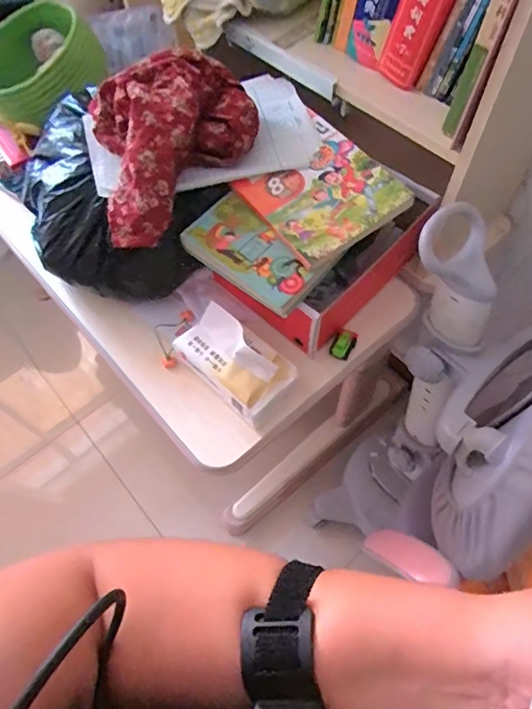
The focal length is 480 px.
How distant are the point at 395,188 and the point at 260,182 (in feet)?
0.574

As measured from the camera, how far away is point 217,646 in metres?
0.240

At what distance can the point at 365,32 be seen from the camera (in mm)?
648

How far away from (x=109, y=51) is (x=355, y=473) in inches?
40.67

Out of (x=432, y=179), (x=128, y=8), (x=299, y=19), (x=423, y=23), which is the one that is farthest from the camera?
(x=128, y=8)

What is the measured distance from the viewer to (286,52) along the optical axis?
0.729 m

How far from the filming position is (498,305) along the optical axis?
919 millimetres

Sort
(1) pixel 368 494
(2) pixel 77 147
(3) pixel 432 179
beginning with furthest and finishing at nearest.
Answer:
(1) pixel 368 494, (3) pixel 432 179, (2) pixel 77 147

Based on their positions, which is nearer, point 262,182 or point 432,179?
point 262,182

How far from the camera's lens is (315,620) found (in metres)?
0.237

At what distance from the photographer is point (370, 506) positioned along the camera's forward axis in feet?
3.687

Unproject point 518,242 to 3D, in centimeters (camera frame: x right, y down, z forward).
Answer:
(43.6, -19.3, 84.2)

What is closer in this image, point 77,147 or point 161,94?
point 161,94

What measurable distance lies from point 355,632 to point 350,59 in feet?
2.334

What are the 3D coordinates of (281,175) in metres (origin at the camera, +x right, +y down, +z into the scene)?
(0.021, -0.236, 0.642)

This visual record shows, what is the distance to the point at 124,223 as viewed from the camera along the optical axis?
60.9 cm

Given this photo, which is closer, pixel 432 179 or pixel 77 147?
pixel 77 147

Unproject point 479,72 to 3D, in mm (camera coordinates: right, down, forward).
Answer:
(223, -294, 511)

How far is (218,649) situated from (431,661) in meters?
0.101

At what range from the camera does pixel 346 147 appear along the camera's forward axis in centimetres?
65.0

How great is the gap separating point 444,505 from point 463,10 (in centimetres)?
60.4

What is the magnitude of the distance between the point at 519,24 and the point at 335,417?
2.962 feet

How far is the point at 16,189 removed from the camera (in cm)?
87.5
